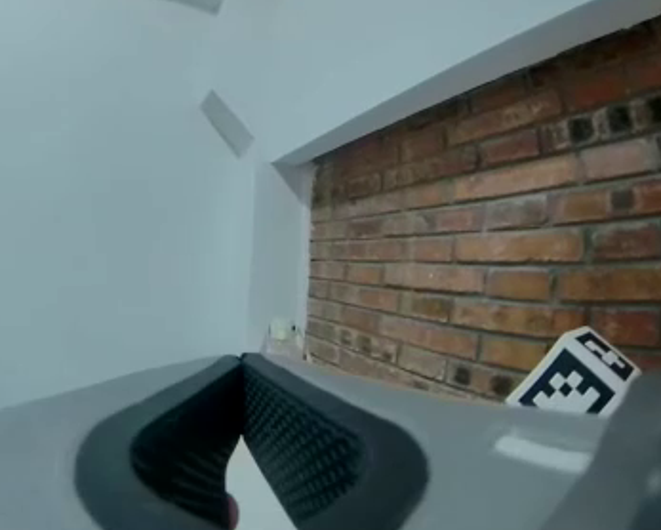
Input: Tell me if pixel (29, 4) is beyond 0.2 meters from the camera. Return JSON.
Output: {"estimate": true}
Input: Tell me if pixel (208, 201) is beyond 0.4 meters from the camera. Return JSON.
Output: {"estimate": true}
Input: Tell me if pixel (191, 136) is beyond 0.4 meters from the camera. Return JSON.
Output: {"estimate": true}
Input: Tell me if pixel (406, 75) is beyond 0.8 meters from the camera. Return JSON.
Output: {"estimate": false}
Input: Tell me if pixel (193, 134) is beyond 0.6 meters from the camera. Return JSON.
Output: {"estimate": true}
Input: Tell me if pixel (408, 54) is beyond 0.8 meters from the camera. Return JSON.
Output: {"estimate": false}
